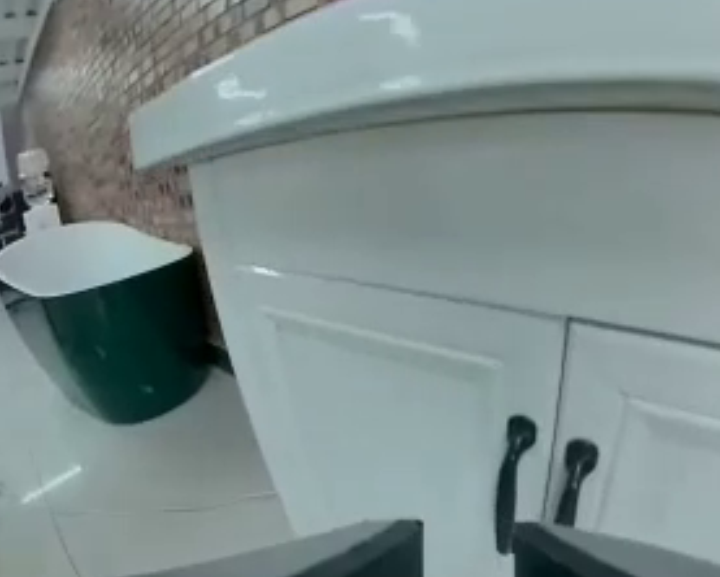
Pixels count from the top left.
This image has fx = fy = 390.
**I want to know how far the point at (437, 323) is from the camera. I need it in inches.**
8.6 inches

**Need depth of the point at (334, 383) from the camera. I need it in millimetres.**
313 millimetres

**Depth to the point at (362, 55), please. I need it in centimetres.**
14.8 centimetres

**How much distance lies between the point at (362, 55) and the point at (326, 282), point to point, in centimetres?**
15.8 centimetres

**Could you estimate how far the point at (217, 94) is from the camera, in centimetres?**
22.5 centimetres

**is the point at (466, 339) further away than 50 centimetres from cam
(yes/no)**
No

